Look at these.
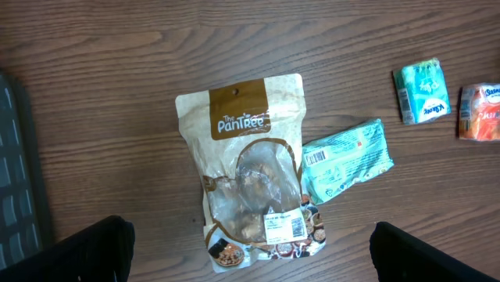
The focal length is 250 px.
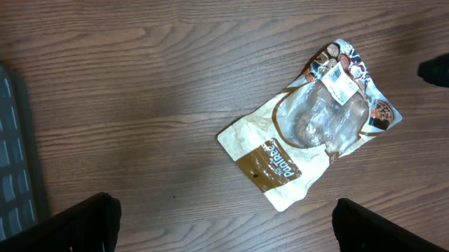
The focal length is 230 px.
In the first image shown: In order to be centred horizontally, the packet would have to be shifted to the left.
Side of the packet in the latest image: right.
